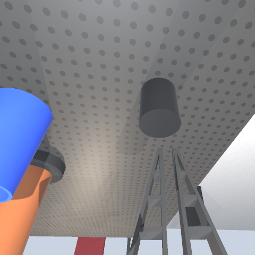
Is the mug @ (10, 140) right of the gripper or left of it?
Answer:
From what I can see, left.
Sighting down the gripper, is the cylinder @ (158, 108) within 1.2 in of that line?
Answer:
yes
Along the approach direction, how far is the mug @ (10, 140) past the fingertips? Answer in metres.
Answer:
About 0.028 m along the axis.
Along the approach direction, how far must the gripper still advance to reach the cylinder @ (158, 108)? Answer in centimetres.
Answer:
The cylinder @ (158, 108): 3.8 cm.
